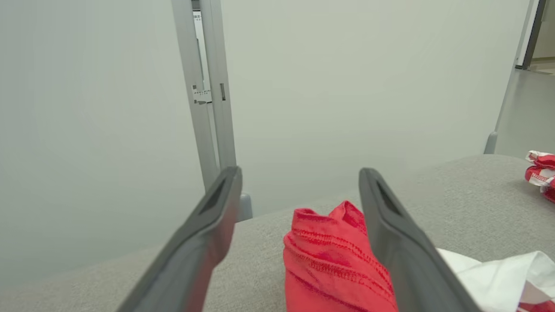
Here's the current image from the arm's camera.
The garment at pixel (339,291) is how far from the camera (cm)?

16.0

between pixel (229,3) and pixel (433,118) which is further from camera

pixel (433,118)

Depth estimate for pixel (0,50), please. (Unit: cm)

43.5

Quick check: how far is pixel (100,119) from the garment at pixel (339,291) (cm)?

52.0

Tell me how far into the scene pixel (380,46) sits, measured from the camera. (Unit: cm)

70.0

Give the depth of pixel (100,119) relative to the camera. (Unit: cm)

52.3

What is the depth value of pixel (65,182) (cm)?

53.6

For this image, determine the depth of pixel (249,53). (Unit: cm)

58.6

